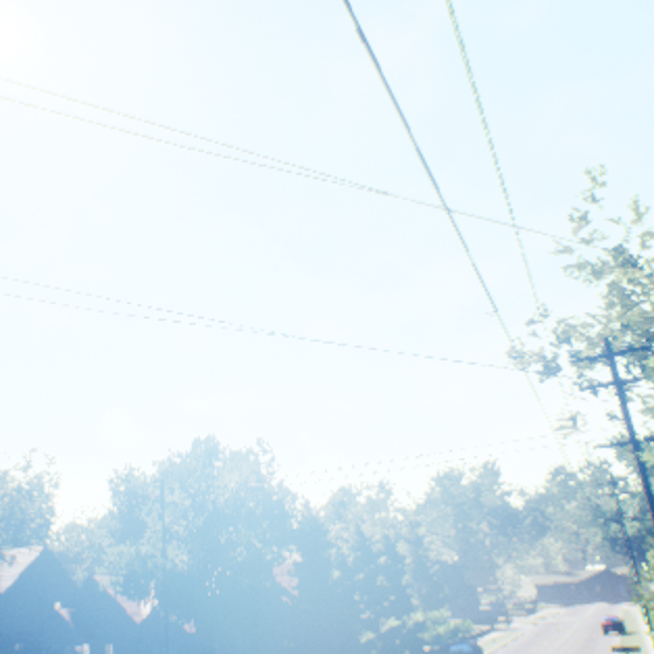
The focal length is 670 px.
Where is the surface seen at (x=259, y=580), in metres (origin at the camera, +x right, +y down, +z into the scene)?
(-4.48, 15.74, 40.33)

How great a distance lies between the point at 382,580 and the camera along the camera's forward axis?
5075 cm

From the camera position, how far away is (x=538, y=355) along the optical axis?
38.8 metres

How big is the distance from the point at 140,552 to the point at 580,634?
49.6m

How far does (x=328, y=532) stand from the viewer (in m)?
39.7

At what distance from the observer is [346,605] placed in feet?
125

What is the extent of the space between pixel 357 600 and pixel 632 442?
26.4 m

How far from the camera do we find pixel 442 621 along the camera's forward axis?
65.3 m

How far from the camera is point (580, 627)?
255ft

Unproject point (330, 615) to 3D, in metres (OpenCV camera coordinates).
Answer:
(-0.16, 16.41, 37.52)

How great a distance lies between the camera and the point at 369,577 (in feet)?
151

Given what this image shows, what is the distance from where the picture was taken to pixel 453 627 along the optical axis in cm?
6316

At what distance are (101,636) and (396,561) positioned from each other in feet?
80.0

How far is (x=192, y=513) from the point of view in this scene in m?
44.4

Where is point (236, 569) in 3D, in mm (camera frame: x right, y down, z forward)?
(-5973, 15358, 40802)

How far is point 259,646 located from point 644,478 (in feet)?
110
